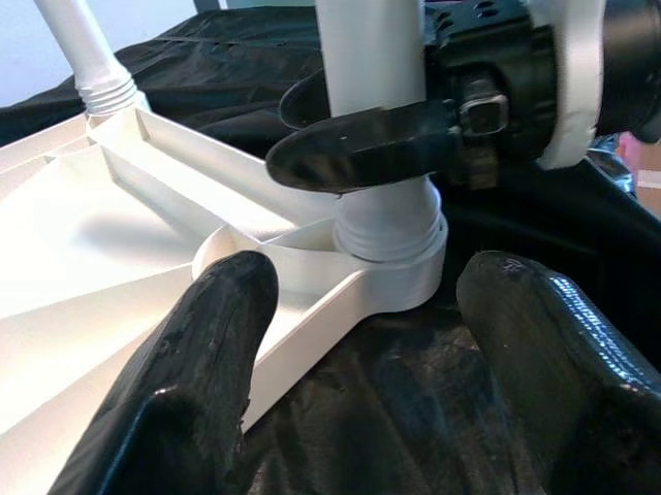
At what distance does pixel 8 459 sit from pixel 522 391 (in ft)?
0.531

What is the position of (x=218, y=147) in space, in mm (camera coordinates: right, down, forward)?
(-81, -68, 283)

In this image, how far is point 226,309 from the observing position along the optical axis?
0.072 m

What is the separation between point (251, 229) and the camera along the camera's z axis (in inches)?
9.99

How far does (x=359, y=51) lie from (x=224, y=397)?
4.65 inches

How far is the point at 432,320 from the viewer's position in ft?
0.655

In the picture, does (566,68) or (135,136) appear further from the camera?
(135,136)

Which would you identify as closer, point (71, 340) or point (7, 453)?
point (7, 453)

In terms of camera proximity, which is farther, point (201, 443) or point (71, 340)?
point (71, 340)

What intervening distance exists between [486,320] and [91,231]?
260 millimetres

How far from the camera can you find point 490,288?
88 millimetres

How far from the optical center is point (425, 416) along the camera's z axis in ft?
0.546

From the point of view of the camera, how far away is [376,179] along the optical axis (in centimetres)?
13.7

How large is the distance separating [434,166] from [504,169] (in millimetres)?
28

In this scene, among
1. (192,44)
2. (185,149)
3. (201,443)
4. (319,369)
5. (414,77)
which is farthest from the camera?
(192,44)

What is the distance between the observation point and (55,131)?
336mm

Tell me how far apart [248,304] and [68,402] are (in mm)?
118

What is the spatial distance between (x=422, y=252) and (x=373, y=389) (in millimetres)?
63

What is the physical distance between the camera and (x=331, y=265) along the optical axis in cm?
19.5

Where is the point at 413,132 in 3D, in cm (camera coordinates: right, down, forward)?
(2.3, -3.6, 12.8)

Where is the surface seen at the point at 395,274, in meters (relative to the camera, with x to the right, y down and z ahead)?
(0.026, 0.012, 0.188)

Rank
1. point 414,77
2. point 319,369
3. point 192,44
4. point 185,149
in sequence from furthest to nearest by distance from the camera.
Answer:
point 192,44
point 185,149
point 319,369
point 414,77

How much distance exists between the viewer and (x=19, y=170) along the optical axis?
298 mm
